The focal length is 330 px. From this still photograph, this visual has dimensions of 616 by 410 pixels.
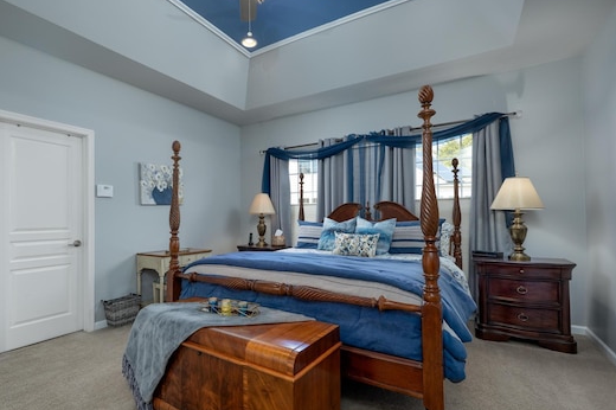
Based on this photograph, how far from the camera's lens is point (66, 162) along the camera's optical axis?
3215mm

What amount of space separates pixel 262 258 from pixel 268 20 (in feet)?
8.47

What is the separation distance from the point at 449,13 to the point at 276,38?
6.01ft

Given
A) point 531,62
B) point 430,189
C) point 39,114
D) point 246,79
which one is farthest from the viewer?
point 246,79

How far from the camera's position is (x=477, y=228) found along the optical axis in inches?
147

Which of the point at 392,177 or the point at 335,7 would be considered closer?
the point at 335,7

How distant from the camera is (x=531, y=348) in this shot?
3.03 m

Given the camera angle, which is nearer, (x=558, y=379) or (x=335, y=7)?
(x=558, y=379)

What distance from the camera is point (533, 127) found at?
12.1ft

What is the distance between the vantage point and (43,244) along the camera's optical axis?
3.00 m

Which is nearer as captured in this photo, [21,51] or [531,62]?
[21,51]

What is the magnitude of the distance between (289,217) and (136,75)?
8.65ft

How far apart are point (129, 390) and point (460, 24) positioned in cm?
415

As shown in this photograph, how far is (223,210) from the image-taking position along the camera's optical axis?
5114 mm

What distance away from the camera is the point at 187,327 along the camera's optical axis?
172 cm

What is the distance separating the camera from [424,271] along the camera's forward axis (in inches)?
68.8

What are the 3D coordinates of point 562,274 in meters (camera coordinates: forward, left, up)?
(3.03, -2.19, -0.61)

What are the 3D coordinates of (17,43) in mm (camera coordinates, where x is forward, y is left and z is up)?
(2814, 2589, 1434)

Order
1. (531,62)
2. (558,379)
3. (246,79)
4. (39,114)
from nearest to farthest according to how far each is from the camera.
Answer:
(558,379) < (39,114) < (531,62) < (246,79)

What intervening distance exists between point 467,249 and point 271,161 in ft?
9.54

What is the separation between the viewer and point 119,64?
330 cm

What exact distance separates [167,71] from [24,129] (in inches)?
57.9

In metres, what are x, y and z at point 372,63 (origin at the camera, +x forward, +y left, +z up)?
(3.81, -0.70, 1.56)
